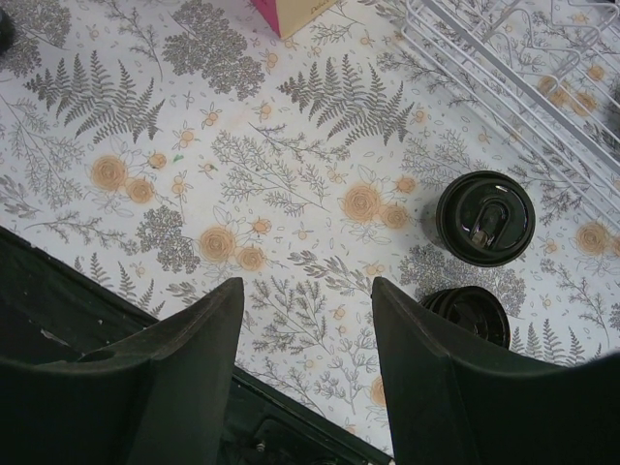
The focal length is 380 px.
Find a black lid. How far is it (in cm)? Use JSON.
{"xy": [485, 212], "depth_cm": 33.7}
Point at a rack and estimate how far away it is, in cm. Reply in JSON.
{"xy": [541, 70], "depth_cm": 44.6}
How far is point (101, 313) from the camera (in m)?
0.433
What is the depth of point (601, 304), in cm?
45.1
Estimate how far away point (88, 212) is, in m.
0.431
